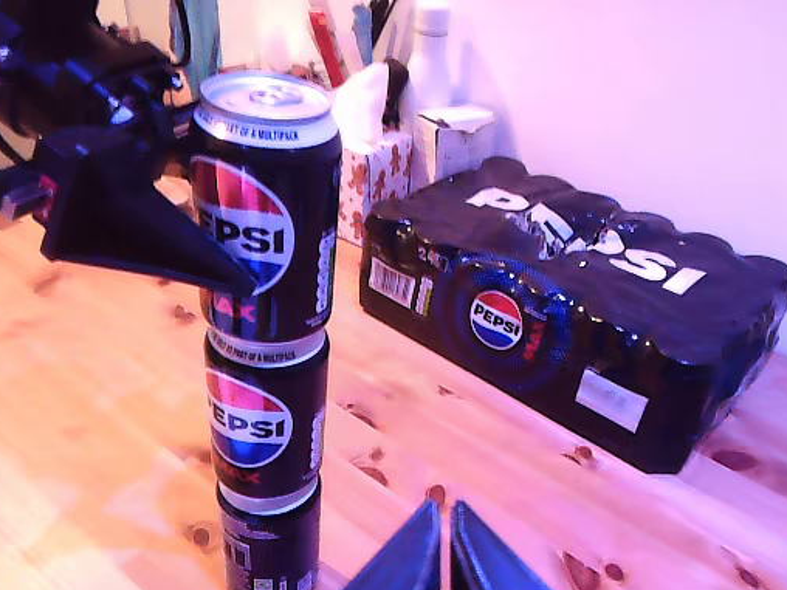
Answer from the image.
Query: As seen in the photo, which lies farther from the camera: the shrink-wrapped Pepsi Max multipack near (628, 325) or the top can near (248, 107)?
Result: the shrink-wrapped Pepsi Max multipack
